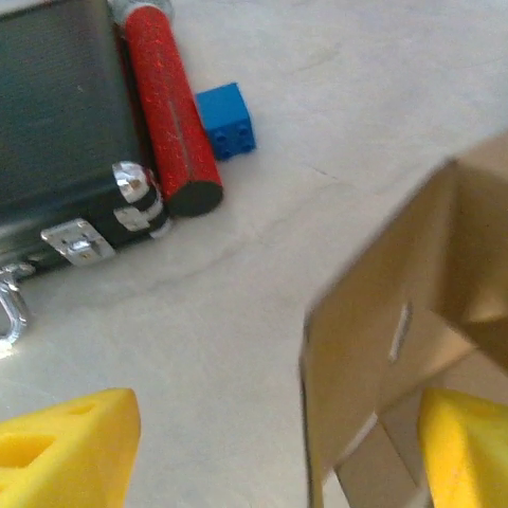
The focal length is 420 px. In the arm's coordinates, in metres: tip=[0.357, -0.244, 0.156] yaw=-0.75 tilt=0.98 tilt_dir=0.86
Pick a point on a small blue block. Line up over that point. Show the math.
Small blue block: at (225, 121)
Where the gripper would land: (295, 457)
Offset right in the image ≈ -0.040 m
Offset up in the image ≈ 0.203 m
Image right, in the arm's axes = (cos(yaw), sin(yaw)) = (cos(-0.75), sin(-0.75)) = (0.732, -0.682)
Image up, in the arm's axes = (-sin(yaw), cos(yaw)) = (0.682, 0.732)
Move = offset right × image right + offset up × image up = -0.040 × (0.732, -0.682) + 0.203 × (0.682, 0.732) = (0.109, 0.176) m
Goal = tip + move = (0.357, -0.244) + (0.109, 0.176) = (0.466, -0.068) m
Length of the move = √(0.109² + 0.176²) = 0.207 m
Lined up before moving (within 0.02 m)? 0.207 ≥ 0.02, so no
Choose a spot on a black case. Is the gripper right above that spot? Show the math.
Black case: at (47, 150)
Where the gripper would land: (295, 457)
Offset right in the image ≈ -0.137 m
Offset up in the image ≈ 0.156 m
Image right, in the arm's axes = (cos(yaw), sin(yaw)) = (cos(-0.75), sin(-0.75)) = (0.732, -0.682)
Image up, in the arm's axes = (-sin(yaw), cos(yaw)) = (0.682, 0.732)
Move = offset right × image right + offset up × image up = -0.137 × (0.732, -0.682) + 0.156 × (0.682, 0.732) = (0.006, 0.208) m
Goal = tip + move = (0.357, -0.244) + (0.006, 0.208) = (0.363, -0.036) m
Length of the move = √(0.006² + 0.208²) = 0.208 m
Lined up (within 0.02 m)? 0.208 ≥ 0.02, so no
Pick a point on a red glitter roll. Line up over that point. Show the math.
Red glitter roll: at (191, 182)
Where the gripper would land: (295, 457)
Offset right in the image ≈ -0.058 m
Offset up in the image ≈ 0.149 m
Image right, in the arm's axes = (cos(yaw), sin(yaw)) = (cos(-0.75), sin(-0.75)) = (0.732, -0.682)
Image up, in the arm's axes = (-sin(yaw), cos(yaw)) = (0.682, 0.732)
Move = offset right × image right + offset up × image up = -0.058 × (0.732, -0.682) + 0.149 × (0.682, 0.732) = (0.059, 0.149) m
Goal = tip + move = (0.357, -0.244) + (0.059, 0.149) = (0.416, -0.095) m
Length of the move = √(0.059² + 0.149²) = 0.160 m
Lined up before moving (within 0.02 m)? 0.160 ≥ 0.02, so no
